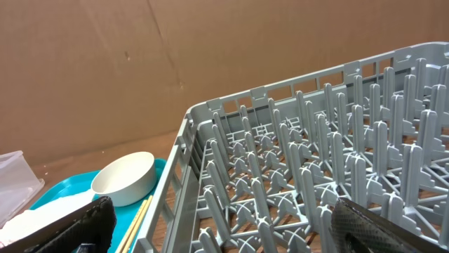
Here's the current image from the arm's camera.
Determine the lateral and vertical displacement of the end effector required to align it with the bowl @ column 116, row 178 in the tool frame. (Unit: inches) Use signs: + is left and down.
[9, 9]
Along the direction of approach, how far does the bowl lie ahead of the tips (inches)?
12
